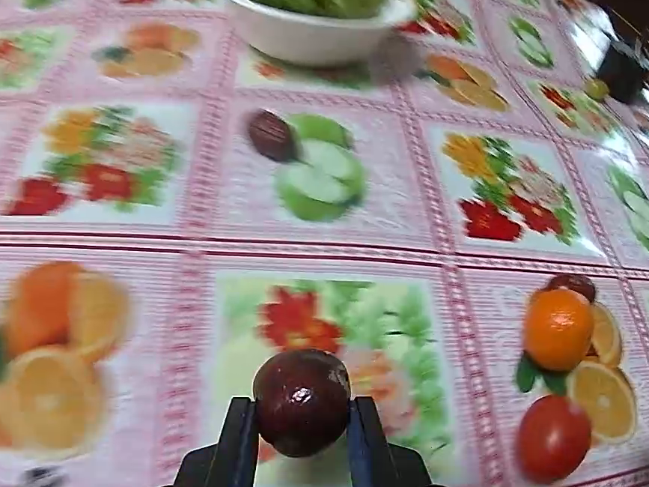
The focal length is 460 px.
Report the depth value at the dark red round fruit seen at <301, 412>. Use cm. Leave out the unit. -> 11.1
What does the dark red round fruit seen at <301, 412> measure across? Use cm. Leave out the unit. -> 2.4
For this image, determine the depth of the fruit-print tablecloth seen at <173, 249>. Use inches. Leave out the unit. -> 8.0
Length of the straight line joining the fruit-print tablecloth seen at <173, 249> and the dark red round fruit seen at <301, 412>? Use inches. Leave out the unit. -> 4.7
